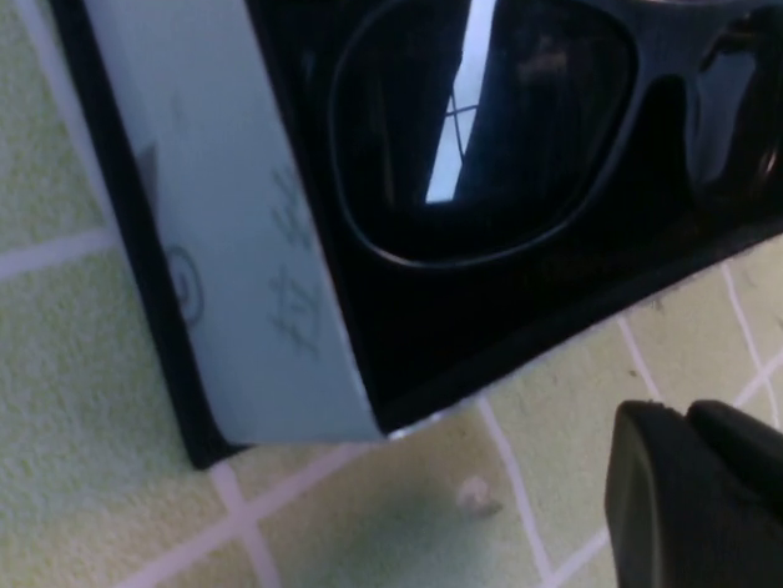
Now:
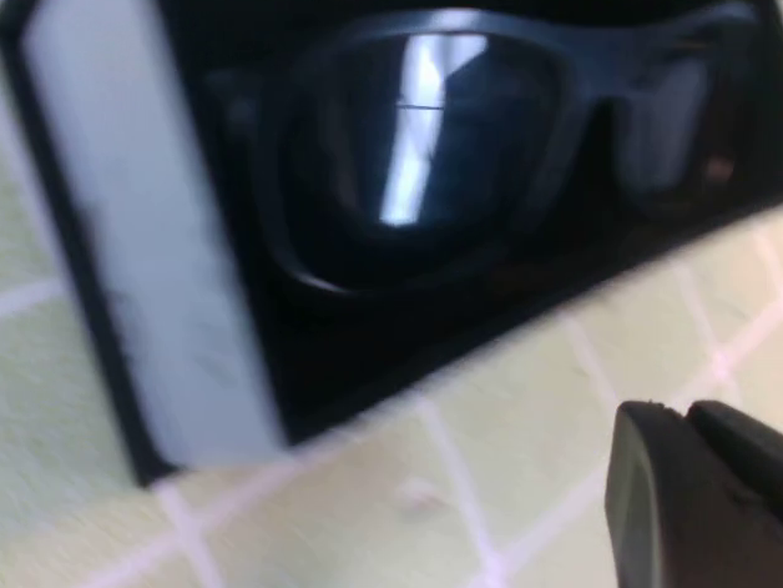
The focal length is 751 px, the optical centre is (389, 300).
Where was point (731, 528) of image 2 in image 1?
on the gripper
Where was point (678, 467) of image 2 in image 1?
on the gripper
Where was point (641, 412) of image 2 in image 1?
on the gripper
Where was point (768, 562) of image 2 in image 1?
on the gripper
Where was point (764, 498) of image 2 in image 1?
on the gripper
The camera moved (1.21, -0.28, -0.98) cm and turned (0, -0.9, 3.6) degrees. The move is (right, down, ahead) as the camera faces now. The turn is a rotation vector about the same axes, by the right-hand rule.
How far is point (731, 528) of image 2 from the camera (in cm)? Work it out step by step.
Match in image 1: it moves with the camera, so can't triangulate
Estimated depth ≈ 7.8 cm
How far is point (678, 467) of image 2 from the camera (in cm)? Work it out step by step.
Match in image 1: it moves with the camera, so can't triangulate
Estimated depth ≈ 9.0 cm
